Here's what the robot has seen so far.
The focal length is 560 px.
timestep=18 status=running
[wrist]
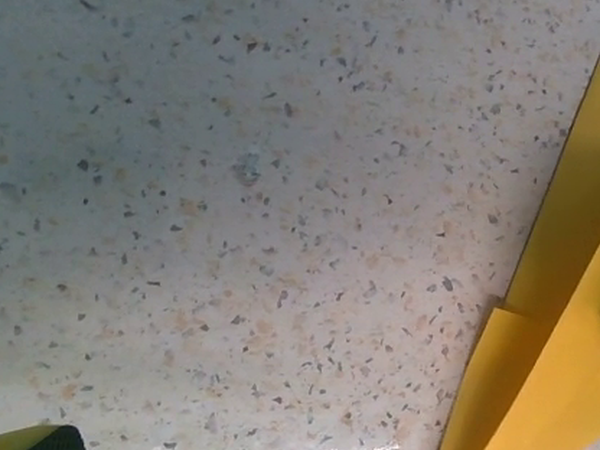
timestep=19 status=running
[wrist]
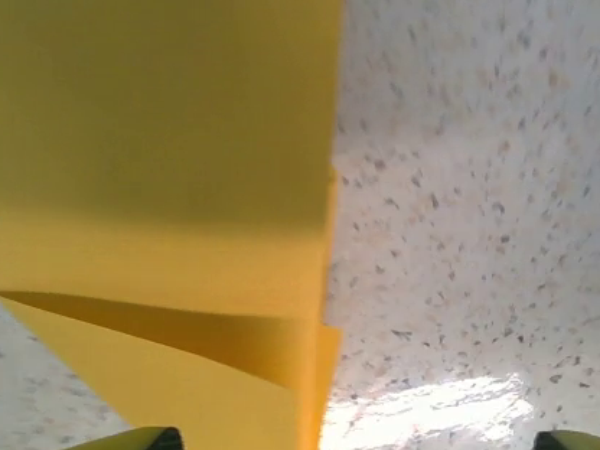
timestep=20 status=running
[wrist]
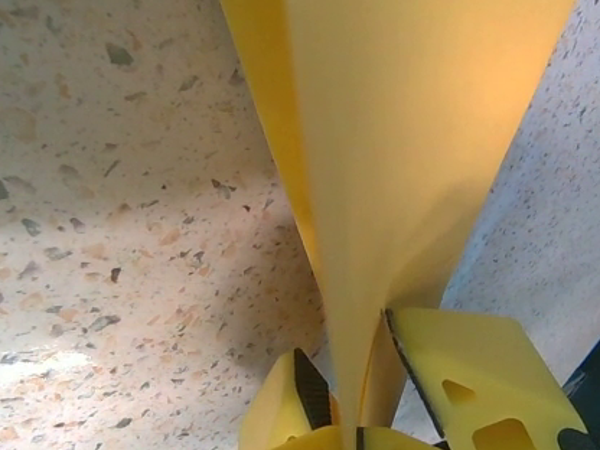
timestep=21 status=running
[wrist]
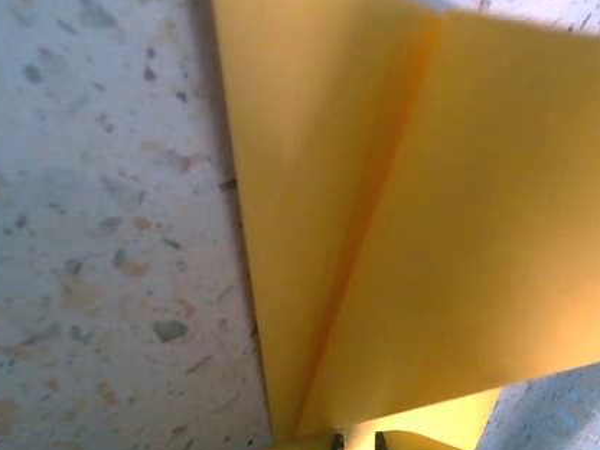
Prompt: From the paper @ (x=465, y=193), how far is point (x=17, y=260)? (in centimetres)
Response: 5.6

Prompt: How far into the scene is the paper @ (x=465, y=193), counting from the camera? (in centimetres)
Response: 7.8

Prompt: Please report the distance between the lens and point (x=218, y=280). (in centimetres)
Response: 6.5

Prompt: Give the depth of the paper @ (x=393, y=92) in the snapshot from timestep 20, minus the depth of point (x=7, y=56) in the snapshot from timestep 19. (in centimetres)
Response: -5.9

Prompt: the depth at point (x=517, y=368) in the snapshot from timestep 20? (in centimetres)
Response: 11.1

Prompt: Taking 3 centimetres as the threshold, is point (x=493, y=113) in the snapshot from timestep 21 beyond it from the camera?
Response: Yes

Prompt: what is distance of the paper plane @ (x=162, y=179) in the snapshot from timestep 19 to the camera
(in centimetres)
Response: 15.7

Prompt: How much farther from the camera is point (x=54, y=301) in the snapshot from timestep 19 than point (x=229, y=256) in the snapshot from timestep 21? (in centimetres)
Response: 9.9

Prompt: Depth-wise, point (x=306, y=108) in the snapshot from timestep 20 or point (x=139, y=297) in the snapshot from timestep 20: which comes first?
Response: point (x=306, y=108) in the snapshot from timestep 20

